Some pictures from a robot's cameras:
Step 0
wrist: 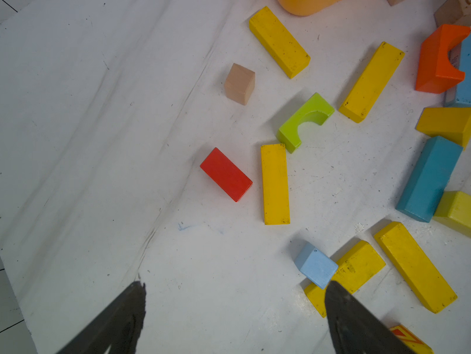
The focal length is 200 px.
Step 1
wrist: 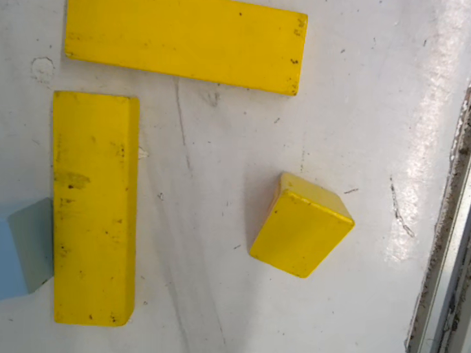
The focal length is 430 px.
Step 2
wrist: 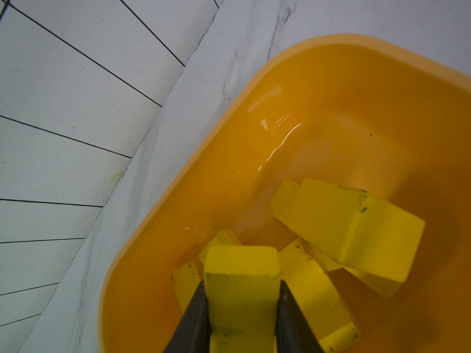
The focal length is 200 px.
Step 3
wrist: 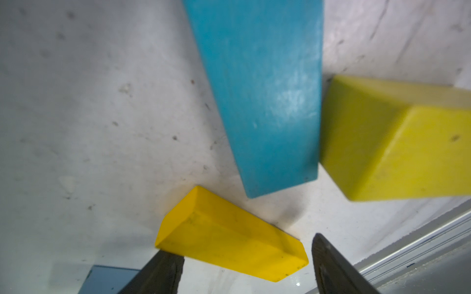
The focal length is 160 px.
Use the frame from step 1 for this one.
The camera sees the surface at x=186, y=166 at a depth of 18.9 centimeters.
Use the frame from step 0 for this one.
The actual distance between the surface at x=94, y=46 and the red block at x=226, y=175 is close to 27.0 centimeters.
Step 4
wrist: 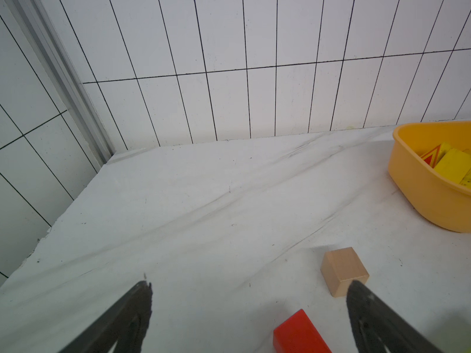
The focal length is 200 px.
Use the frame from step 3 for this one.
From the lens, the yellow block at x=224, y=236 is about 7.2 centimeters away.
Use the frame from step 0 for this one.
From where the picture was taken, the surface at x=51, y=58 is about 28.7 centimeters away.
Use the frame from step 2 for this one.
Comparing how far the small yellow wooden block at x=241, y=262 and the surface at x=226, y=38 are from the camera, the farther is the surface at x=226, y=38.
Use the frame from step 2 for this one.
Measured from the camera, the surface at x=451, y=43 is 13.2 centimeters away.
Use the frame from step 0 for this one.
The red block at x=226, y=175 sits 22.9 centimeters from the camera.
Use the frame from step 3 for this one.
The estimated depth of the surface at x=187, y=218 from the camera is 6.5 centimeters.
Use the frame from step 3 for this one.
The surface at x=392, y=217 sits 12.2 centimeters from the camera.
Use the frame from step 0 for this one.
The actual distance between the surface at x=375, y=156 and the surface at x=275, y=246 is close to 16.1 centimeters.
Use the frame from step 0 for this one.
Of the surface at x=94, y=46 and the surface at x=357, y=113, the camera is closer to the surface at x=357, y=113.
